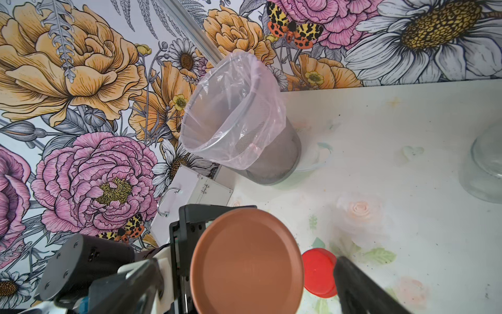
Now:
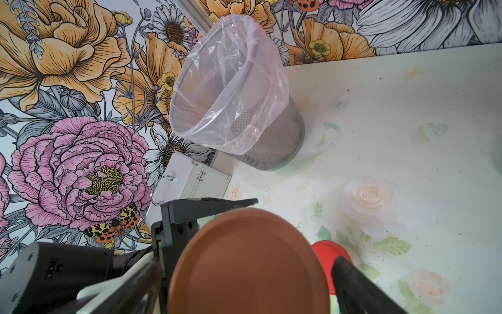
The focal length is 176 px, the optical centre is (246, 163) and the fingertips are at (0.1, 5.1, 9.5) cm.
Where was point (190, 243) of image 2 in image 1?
[204, 233]
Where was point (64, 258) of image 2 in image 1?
[100, 248]
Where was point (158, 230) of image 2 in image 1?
[175, 228]
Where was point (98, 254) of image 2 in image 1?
[124, 248]
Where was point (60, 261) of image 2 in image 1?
[97, 249]
